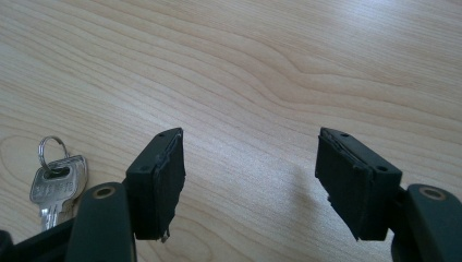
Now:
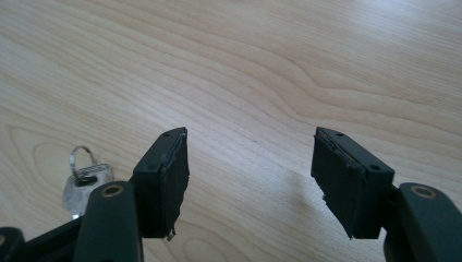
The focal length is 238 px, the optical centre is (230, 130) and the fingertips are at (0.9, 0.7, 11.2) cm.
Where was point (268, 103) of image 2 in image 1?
[250, 89]
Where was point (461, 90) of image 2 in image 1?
[437, 73]
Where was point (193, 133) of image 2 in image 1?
[174, 122]
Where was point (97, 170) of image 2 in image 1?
[70, 162]
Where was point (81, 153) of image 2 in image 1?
[52, 145]
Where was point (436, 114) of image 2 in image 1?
[415, 96]
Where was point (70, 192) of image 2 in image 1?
[38, 186]
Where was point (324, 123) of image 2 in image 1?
[307, 108]
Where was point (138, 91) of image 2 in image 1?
[116, 80]
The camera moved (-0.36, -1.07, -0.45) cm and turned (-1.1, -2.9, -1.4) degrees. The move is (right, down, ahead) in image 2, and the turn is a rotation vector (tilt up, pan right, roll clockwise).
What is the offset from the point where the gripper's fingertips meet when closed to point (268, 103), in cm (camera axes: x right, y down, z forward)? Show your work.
Same point in image 1: (250, 89)
Lens distortion: small
Corrected for the turn = (250, 89) rotated by (1.1, 2.9, 1.4) degrees = (263, 85)
Parallax in y = 85 − 103 = -18 px
Pixels from centre = 85 − 130 = -45 px
Depth = (focal length × move down − pixels from centre × move ahead) / parallax = (238 × (-1.07) − (-45) × (-0.45)) / (-18) = (-254.66 − 20.25) / (-18) = -274.91 / (-18) = 15.3 cm
Right of the camera = (x − centre x) × depth / focal length = (268 − 230) × 15.3 / 238 = 2.4 cm
Down from the camera = (y − centre y) × depth / focal length = (103 − 130) × 15.3 / 238 = -1.7 cm
From the fingertips = (right, down, depth) − fingertips = (2.4, -1.7, 15.3) − (0.9, 0.7, 11.2) = (1.5, -2.4, 4.1) cm
Between the fingers? no
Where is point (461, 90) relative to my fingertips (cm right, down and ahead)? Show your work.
Same point in image 1: (437, 73)
Lens distortion: small
Corrected for the turn = (437, 73) rotated by (1.1, 2.9, 1.4) degrees = (462, 71)
Parallax in y = 71 − 90 = -19 px
Pixels from centre = 71 − 130 = -59 px
Depth = (focal length × move down − pixels from centre × move ahead) / parallax = (238 × (-1.07) − (-59) × (-0.45)) / (-19) = (-254.66 − 26.55) / (-19) = -281.21 / (-19) = 14.8 cm
Right of the camera = (x − centre x) × depth / focal length = (461 − 230) × 14.8 / 238 = 14.4 cm
Down from the camera = (y − centre y) × depth / focal length = (90 − 130) × 14.8 / 238 = -2.5 cm
From the fingertips = (right, down, depth) − fingertips = (14.4, -2.5, 14.8) − (0.9, 0.7, 11.2) = (13.5, -3.2, 3.6) cm
Between the fingers? no
